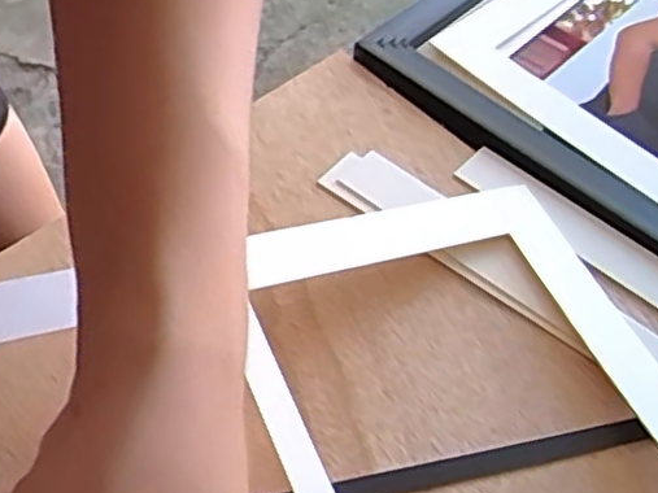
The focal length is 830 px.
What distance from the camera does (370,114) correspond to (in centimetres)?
41.4

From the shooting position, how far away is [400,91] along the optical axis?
0.422 meters

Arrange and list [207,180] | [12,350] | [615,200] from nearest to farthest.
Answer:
[207,180], [12,350], [615,200]

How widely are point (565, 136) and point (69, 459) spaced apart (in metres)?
0.298

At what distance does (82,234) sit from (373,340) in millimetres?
137

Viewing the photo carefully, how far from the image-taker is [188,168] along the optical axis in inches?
8.68

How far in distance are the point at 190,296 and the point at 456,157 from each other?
224 millimetres

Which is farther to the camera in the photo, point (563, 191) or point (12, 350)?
point (563, 191)

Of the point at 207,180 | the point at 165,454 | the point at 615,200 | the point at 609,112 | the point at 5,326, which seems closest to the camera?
the point at 165,454

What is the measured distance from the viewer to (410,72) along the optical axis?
426 millimetres

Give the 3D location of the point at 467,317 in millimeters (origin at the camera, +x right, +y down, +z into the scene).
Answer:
(58, 30, 347)

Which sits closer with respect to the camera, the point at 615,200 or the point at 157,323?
the point at 157,323

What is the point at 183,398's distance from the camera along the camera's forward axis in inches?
7.73

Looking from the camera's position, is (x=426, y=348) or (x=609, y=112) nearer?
(x=426, y=348)

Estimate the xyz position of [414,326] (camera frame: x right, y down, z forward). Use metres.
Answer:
(0.036, 0.033, 0.343)

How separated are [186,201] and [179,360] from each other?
1.66 inches

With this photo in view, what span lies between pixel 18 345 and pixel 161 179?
145mm

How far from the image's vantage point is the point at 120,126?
235 mm

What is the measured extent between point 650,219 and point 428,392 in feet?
0.467

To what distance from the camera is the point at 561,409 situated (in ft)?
1.062

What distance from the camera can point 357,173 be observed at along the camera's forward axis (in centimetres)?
38.8

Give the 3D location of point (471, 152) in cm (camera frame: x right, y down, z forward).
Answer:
(6.9, -4.6, 40.1)

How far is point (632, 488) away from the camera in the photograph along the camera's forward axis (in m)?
0.304
